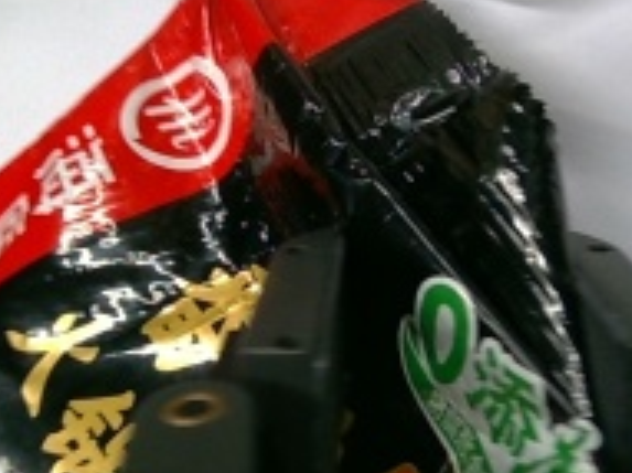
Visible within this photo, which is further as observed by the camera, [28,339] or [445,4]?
[445,4]

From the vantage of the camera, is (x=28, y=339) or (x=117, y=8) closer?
(x=28, y=339)

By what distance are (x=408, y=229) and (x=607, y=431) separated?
0.103 ft

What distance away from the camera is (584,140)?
0.126 metres

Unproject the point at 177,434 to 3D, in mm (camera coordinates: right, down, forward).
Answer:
(-12, 18, 66)

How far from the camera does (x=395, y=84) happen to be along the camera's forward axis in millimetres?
99

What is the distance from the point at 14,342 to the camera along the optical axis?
0.124 m

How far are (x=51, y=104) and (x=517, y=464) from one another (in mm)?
209

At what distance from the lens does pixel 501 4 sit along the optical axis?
0.496 feet

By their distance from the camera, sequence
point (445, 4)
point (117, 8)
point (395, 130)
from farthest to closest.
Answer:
point (117, 8), point (445, 4), point (395, 130)

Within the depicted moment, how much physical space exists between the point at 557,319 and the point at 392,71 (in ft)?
0.145

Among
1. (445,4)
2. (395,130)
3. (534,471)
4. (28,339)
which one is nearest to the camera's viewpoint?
(534,471)

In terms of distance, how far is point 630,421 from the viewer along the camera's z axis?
0.219 feet

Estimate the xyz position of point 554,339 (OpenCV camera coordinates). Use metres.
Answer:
(0.025, 0.011, 0.074)

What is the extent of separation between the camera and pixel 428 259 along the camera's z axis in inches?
3.25

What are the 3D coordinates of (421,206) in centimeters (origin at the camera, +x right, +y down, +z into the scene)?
(1.3, -0.4, 8.6)

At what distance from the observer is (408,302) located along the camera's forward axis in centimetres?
8.4

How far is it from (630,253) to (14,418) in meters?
0.101

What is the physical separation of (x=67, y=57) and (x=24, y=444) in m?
0.168

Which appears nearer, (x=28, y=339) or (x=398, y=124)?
(x=398, y=124)

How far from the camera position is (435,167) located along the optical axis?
8.8 centimetres

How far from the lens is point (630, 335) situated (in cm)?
6.7
